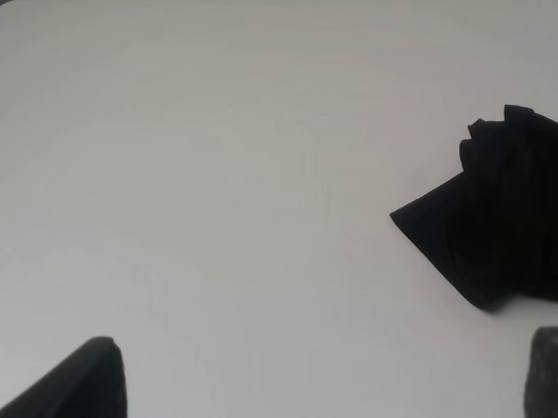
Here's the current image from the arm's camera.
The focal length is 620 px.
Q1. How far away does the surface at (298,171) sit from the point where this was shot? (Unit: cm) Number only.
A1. 52.2

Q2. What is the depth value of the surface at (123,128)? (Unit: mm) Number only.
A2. 553

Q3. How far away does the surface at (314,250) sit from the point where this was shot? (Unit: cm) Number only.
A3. 46.9

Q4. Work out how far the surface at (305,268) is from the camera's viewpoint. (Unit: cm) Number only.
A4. 45.9

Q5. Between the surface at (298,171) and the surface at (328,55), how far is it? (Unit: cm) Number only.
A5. 16.1

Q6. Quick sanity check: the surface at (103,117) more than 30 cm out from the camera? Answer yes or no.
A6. Yes

